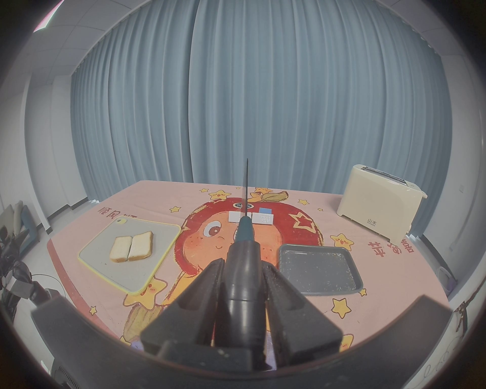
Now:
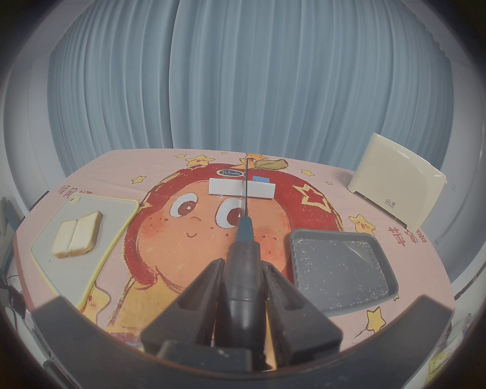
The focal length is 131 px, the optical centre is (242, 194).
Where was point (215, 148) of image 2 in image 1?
[230, 181]
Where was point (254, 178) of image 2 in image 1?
[260, 210]
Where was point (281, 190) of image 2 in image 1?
[279, 218]
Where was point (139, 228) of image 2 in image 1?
[183, 243]
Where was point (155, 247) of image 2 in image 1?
[196, 254]
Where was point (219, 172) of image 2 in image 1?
[234, 204]
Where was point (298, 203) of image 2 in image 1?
[291, 227]
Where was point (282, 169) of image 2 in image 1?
[282, 200]
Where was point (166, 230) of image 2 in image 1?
[202, 244]
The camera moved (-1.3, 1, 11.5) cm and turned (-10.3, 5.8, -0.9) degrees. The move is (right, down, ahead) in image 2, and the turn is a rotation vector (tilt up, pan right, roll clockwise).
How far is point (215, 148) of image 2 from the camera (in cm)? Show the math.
Same point in image 1: (230, 181)
Lens distortion: small
With the camera's turn undone = (230, 181) rotated by (10.3, -5.8, 0.9) degrees = (216, 156)
Parallax in y = 156 - 148 = 8 px, too small to triangulate
Estimated depth ~ 95.2 cm
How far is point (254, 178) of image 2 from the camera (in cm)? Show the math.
Same point in image 1: (260, 210)
Lens distortion: small
With the camera's turn undone = (260, 210) rotated by (10.3, -5.8, 0.9) degrees = (246, 186)
Parallax in x = 246 - 254 = -8 px, too small to triangulate
Estimated depth ~ 29.0 cm
